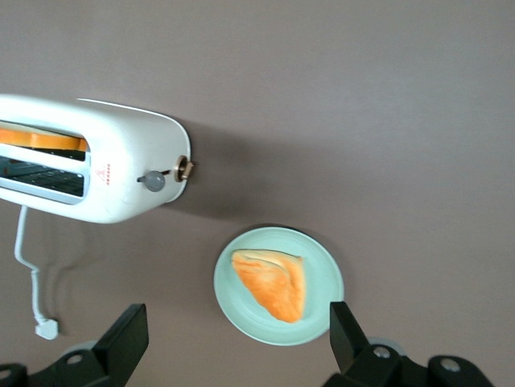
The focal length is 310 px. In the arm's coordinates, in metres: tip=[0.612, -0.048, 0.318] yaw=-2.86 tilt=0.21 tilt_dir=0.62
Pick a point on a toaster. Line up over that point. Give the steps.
Toaster: pixel (129, 167)
Going straight down, the gripper lands at: (296, 188)
Offset right in the picture ≈ -0.167 m
Offset up in the picture ≈ 0.048 m
Picture right, in the arm's axes = (cos(yaw), sin(yaw)) = (cos(-2.86), sin(-2.86)) = (-0.961, -0.278)
Picture up, in the arm's axes = (-sin(yaw), cos(yaw)) = (0.278, -0.961)
Move = offset right × picture right + offset up × picture up = -0.167 × (-0.961, -0.278) + 0.048 × (0.278, -0.961) = (0.174, 0.000) m
Goal = tip + move = (0.612, -0.048) + (0.174, 0.000) = (0.786, -0.048) m
Length of the move = √(0.174² + 0.000²) = 0.174 m
Lined up to begin with (within 0.02 m)? 0.174 ≥ 0.02, so no
